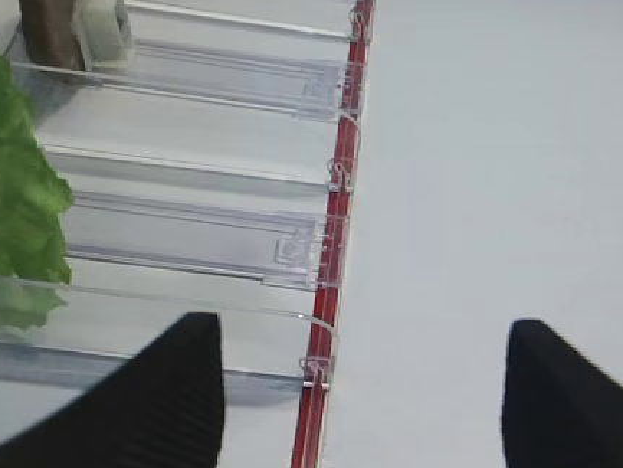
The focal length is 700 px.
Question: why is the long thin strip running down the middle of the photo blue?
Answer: it isn't blue, that strip is red.

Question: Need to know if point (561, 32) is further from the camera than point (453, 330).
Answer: Yes

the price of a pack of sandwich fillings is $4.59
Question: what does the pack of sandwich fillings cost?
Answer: $4.59

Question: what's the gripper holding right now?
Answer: nothing, it looks empty

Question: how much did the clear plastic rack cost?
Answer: i can't tell what it cost from a photo.

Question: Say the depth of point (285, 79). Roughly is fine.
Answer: The depth is 0.45 m.

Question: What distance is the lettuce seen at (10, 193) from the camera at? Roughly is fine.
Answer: Somewhere near 0.32 m.

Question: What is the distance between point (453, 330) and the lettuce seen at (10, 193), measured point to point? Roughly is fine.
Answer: They're about 0.22 m apart.

